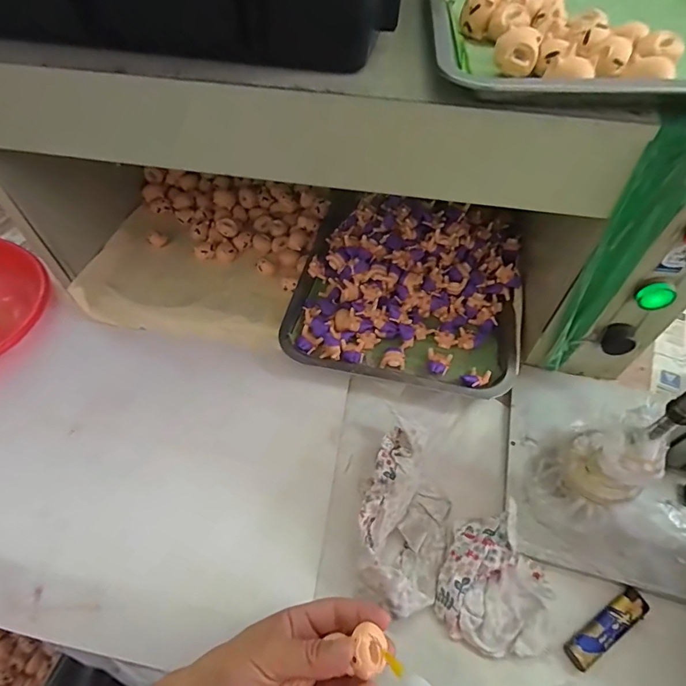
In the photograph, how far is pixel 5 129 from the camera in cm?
40.6

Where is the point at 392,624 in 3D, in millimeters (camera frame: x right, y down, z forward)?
(41, 230, 346)

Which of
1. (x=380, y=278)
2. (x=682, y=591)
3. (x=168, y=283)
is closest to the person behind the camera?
(x=682, y=591)

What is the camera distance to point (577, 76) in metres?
0.266

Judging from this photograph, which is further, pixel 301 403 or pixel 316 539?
pixel 301 403

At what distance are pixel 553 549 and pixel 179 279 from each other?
51.5cm

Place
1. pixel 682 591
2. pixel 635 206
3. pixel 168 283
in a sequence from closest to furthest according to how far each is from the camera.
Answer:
pixel 635 206 → pixel 682 591 → pixel 168 283

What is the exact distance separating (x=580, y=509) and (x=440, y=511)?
0.396 ft

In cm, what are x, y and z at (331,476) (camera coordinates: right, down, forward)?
(-1.2, 13.2, 41.7)

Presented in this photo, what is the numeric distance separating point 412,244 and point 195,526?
384 mm

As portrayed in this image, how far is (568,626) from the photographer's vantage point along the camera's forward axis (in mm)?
340

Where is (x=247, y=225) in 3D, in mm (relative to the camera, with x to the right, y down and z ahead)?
(-139, -170, 612)

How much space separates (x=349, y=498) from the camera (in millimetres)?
403

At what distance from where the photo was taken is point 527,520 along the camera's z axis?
38.6 centimetres

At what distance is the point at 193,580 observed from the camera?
369 mm

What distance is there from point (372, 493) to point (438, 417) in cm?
12.2

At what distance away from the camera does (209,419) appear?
0.459 metres

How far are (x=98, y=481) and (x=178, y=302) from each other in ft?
0.749

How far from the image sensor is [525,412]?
44.4cm

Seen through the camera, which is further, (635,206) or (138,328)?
(138,328)

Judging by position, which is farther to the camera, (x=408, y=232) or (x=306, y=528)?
(x=408, y=232)

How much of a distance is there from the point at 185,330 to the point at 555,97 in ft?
1.415

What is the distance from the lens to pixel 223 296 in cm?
54.2
